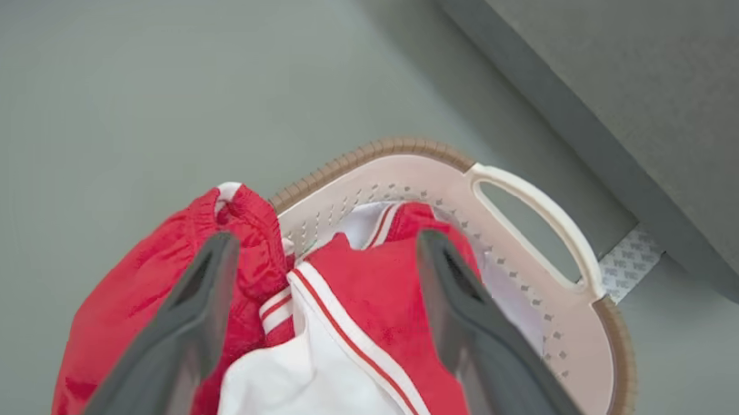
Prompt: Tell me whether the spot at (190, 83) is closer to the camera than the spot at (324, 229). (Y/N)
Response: N

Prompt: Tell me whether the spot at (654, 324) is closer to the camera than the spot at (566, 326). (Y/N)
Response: N

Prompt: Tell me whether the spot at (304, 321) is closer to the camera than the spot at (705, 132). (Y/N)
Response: Y

